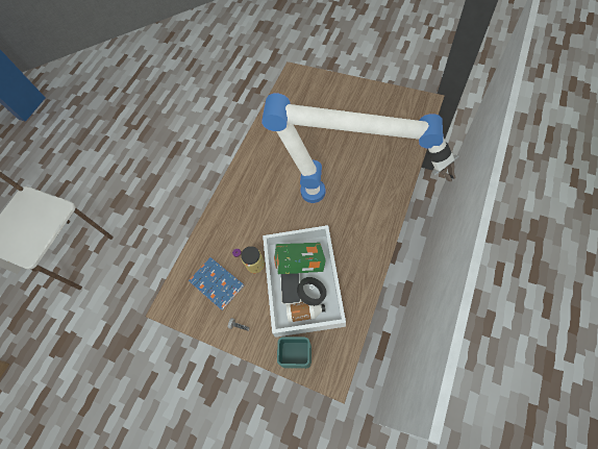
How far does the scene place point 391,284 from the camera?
92.98 inches

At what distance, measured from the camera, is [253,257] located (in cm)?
145.5

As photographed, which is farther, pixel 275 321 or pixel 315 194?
pixel 315 194

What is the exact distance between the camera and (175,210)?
2735mm

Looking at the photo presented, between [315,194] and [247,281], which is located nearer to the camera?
[247,281]

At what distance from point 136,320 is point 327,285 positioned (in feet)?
4.907

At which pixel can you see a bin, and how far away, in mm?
(294, 352), 1397 mm

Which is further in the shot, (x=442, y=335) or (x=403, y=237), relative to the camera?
(x=403, y=237)

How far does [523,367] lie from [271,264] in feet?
5.087

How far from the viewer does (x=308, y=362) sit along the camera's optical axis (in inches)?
51.21

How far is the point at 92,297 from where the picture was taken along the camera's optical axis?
2.512 m

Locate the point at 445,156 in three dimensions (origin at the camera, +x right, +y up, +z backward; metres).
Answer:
(0.517, 0.239, -1.375)

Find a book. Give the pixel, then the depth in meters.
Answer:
(216, 283), 1.521 meters

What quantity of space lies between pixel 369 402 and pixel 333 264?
41.89 inches

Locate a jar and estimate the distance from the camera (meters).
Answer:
[252,259], 1.452 meters

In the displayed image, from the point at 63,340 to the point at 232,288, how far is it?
1578 millimetres

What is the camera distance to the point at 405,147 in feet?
5.693

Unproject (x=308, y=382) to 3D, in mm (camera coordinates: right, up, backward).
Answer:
(34, -550, -1352)

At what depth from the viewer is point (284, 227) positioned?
1.620m

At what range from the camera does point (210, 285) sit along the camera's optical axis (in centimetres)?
152.0
